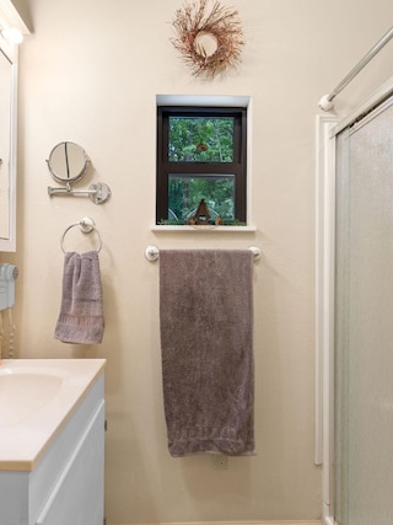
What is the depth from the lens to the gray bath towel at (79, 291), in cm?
129.7
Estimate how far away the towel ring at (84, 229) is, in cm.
137.0
